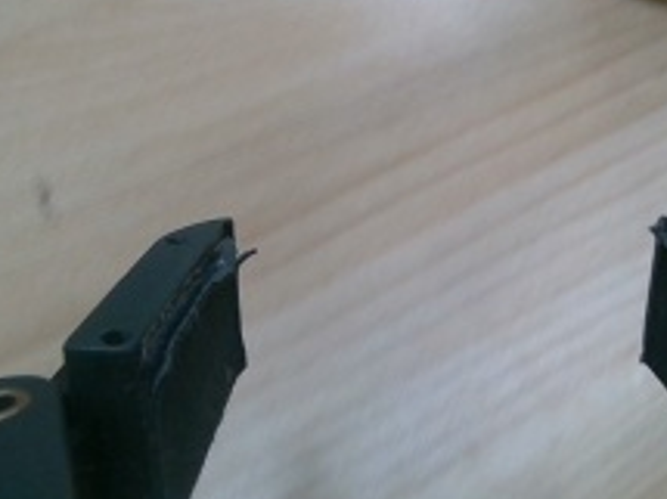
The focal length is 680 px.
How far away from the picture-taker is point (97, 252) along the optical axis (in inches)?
7.15

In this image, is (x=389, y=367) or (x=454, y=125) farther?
(x=454, y=125)

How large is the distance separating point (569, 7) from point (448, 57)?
4.7 cm

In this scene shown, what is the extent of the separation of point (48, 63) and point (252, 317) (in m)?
0.114

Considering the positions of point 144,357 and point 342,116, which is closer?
point 144,357

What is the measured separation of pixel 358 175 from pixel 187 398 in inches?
4.52

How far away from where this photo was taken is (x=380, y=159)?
7.48 inches

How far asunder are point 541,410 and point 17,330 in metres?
0.128

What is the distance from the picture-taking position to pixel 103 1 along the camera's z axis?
0.229m

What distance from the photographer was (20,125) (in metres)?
0.205

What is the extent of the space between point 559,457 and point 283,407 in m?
0.063

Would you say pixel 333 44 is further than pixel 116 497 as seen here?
Yes

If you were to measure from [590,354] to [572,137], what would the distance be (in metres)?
0.066

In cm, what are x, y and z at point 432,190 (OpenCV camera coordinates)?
(2.8, -1.6, 18.4)

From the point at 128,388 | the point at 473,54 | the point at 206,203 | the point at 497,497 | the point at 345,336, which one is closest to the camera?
the point at 128,388

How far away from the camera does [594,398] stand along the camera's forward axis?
153 mm

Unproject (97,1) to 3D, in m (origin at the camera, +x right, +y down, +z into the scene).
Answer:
(-0.079, -0.084, 0.230)

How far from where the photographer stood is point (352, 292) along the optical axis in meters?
0.171

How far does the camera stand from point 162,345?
77mm

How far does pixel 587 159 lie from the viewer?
0.185 m

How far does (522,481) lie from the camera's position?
145mm

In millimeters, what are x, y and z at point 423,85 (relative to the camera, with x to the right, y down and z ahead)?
(28, -50, 202)

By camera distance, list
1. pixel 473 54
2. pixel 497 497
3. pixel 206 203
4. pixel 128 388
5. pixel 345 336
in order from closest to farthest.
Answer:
pixel 128 388, pixel 497 497, pixel 345 336, pixel 206 203, pixel 473 54
